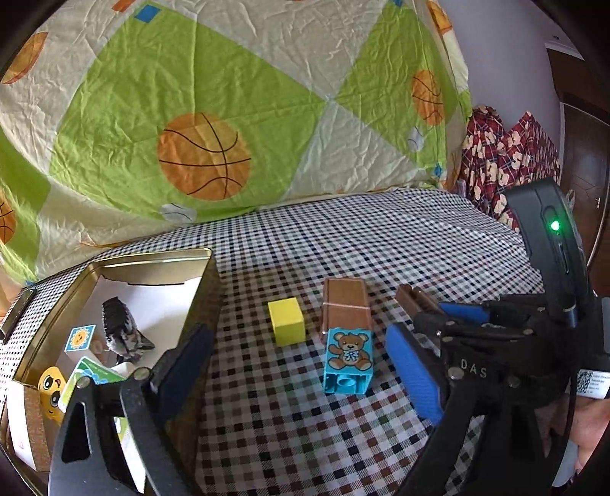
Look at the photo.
The z-distance from the camera to the spot at pixel <107, 287> is 23 cm.
Of the two, the spot at pixel <276, 284> and the spot at pixel <474, 139>, the one nearest the camera is the spot at pixel <276, 284>.
The direct distance between the spot at pixel <170, 285> and the spot at pixel <107, 287> works out to 10 cm.
The spot at pixel <222, 164> and the spot at pixel <272, 365> sit about 32 cm from each other.
Measured point to point, the spot at pixel <251, 342> and the spot at pixel <474, 139> are 86 cm apart.
